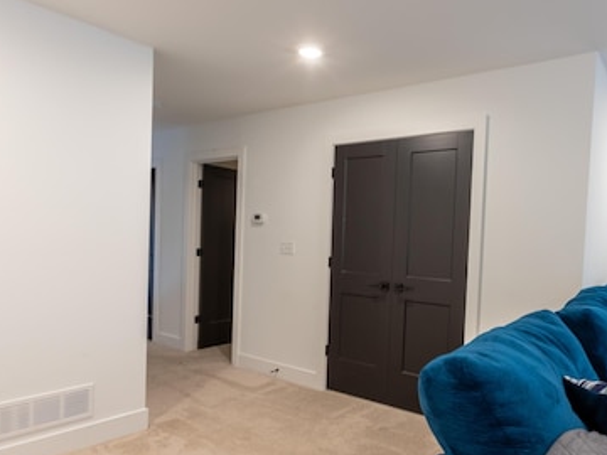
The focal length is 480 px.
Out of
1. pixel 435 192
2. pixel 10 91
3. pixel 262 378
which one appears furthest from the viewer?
pixel 262 378

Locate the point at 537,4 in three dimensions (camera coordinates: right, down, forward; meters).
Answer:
(1.07, -1.01, 2.14)

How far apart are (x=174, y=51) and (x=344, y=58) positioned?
1.02 metres

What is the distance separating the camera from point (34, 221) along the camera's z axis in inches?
102

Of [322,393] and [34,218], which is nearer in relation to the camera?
[34,218]

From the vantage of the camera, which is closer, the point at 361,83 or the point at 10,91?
the point at 10,91

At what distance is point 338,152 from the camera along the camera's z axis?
3.73 m

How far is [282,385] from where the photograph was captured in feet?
12.6

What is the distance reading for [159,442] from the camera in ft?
8.98

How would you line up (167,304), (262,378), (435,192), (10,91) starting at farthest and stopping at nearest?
(167,304), (262,378), (435,192), (10,91)

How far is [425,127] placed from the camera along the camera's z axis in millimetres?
3258

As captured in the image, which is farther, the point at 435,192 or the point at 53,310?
the point at 435,192

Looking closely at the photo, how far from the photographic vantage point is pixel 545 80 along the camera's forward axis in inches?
107

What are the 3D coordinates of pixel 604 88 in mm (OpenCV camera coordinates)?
(1805, -832, 2719)

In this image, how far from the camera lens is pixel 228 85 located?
362 cm

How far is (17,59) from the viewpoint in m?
2.58

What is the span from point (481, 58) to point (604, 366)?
192cm

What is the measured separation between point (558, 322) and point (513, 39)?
5.51 feet

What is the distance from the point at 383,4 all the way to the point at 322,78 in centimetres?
108

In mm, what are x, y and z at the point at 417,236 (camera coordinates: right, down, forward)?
(805, 69, 3259)

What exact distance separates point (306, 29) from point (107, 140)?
1252 millimetres

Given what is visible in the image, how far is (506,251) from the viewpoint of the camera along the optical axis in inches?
112

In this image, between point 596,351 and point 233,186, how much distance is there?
4.21 metres
